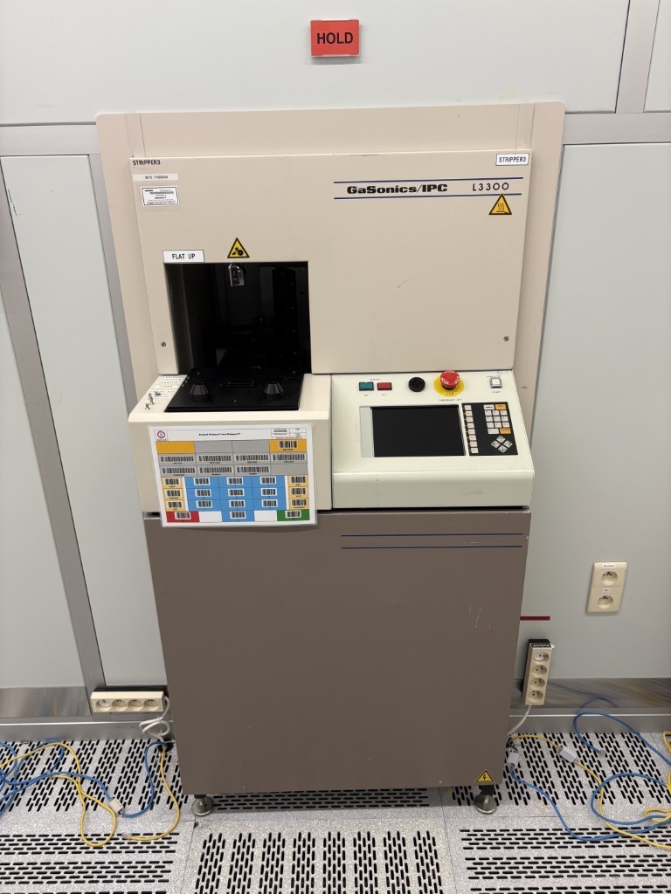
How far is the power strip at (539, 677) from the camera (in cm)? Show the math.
Edges: (541, 639), (533, 706)
Actual span ~ 17.8 cm
Span in the image = sqrt((541 - 533)**2 + (706 - 639)**2) = 67 px
Focal length ~ 670 px
Depth = focal length * actual span / span in the image = 670 * 17.8 / 67 = 178.0 cm
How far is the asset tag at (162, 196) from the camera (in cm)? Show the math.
Edges: (141, 197), (178, 196)
Actual span ~ 7.2 cm
Span in the image = sqrt((178 - 141)**2 + (197 - 196)**2) = 37 px
Depth = focal length * actual span / span in the image = 670 * 7.2 / 37 = 130.4 cm
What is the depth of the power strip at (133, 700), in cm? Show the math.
Edges: (89, 700), (167, 700)
Actual span ~ 21.0 cm
Span in the image = 167 - 89 = 78 px
Depth = focal length * actual span / span in the image = 670 * 21.0 / 78 = 180.4 cm
